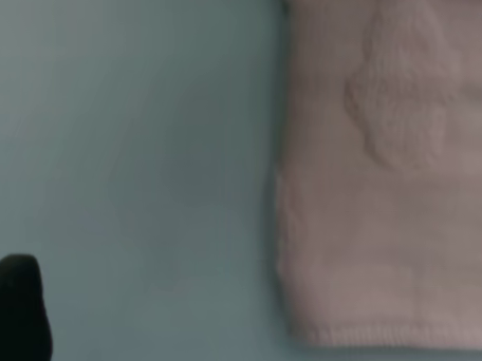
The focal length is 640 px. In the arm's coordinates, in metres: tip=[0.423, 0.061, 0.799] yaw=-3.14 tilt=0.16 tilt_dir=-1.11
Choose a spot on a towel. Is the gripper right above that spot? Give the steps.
Towel: at (444, 163)
Going straight down, the gripper lands at: (300, 154)
Error right in the image ≈ 0.043 m
Error up in the image ≈ -0.002 m
Image right, in the arm's axes = (cos(yaw), sin(yaw)) = (cos(-3.14), sin(-3.14)) = (-1.000, -0.002)
Image up, in the arm's axes = (-sin(yaw), cos(yaw)) = (0.002, -1.000)
Move = error right × image right + error up × image up = 0.043 × (-1.000, -0.002) + (-0.002) × (0.002, -1.000) = (-0.043, 0.002) m
Goal = tip + move = (0.423, 0.061) + (-0.043, 0.002) = (0.380, 0.063) m
Distance to move = √((-0.043)² + 0.002²) = 0.043 m
Lined up (within 0.02 m)? 0.043 ≥ 0.02, so no
